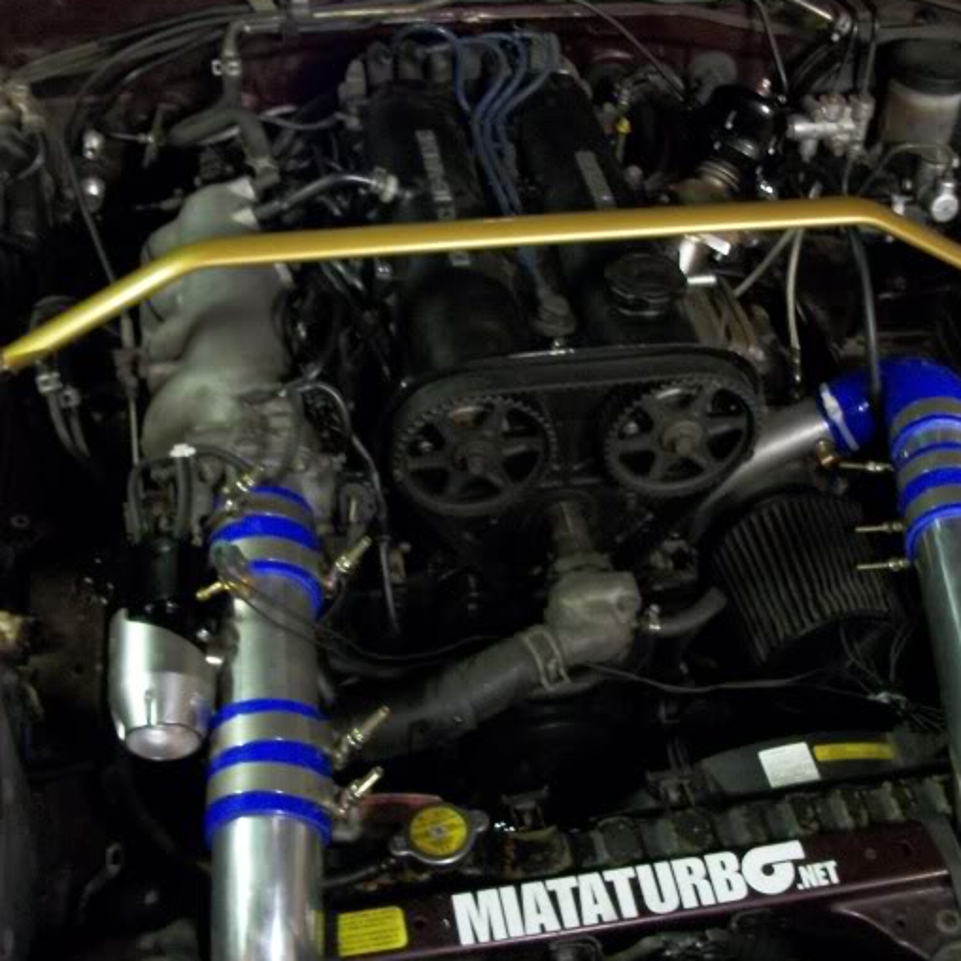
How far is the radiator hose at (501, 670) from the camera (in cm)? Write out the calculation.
Endpoints: (367, 736), (641, 605)
Real size ≈ 21.0 cm
Size in the image = √((641 - 367)² + (736 - 605)²) = 304 px
Focal length ≈ 1400 px
Distance = focal length · real size / size in the image = 1400 · 21.0 / 304 = 96.7 cm
